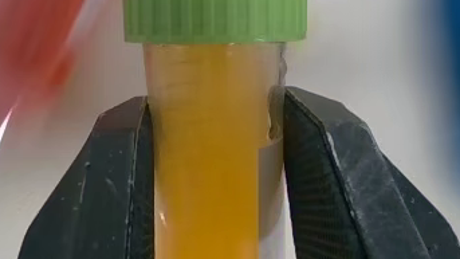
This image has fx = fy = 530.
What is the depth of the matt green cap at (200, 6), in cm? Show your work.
Real size ≈ 3.0 cm
Edge pixels: (124, 6), (306, 6)
Size in pixels = 306 - 124 = 182 px
Distance from the camera = focal length · real size / size in pixels = 530 · 3.0 / 182 = 8.7 cm
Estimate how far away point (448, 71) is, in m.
0.154
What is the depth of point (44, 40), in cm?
13.3
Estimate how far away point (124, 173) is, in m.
0.072
